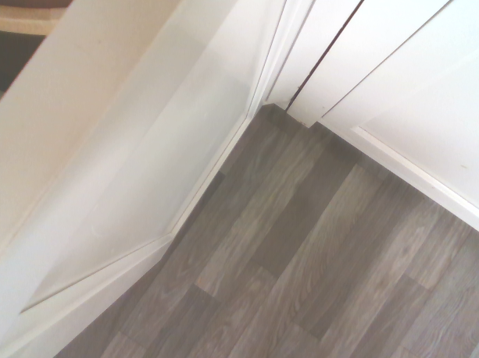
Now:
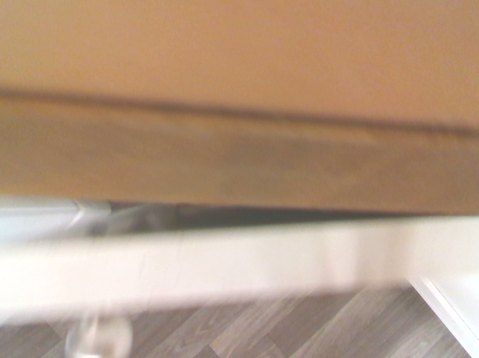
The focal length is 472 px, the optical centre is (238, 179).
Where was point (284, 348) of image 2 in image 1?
[272, 268]
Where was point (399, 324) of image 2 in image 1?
[388, 215]
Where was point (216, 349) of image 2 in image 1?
[202, 286]
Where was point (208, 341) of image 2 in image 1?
[192, 280]
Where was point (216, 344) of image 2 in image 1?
[200, 281]
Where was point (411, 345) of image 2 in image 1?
[407, 234]
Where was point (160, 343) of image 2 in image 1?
[144, 294]
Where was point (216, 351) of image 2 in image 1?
[203, 288]
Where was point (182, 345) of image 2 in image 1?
[167, 291]
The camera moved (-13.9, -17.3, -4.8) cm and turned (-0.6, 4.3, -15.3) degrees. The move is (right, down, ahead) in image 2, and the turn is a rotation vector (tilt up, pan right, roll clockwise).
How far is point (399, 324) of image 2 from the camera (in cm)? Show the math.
Same point in image 1: (388, 215)
Lens distortion: small
Without the rotation = (388, 215) rotated by (0.6, -4.3, 15.3) degrees = (336, 242)
Disparity in y = 242 - 324 = -82 px
Pixels from centre = 242 - 179 = 63 px
Depth = (focal length * move down - pixels from centre * move ahead) / disparity = (472 * (-17.3) - 63 * (-4.8)) / (-82) = (-8165.6 - (-302.4)) / (-82) = -7863.2 / (-82) = 95.9 cm
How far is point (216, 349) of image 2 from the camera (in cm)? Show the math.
Same point in image 1: (202, 286)
Lens distortion: small
Without the rotation = (202, 286) rotated by (0.6, -4.3, 15.3) degrees = (140, 264)
Disparity in y = 264 - 349 = -85 px
Pixels from centre = 264 - 179 = 85 px
Depth = (focal length * move down - pixels from centre * move ahead) / disparity = (472 * (-17.3) - 85 * (-4.8)) / (-85) = (-8165.6 - (-408)) / (-85) = -7757.6 / (-85) = 91.3 cm
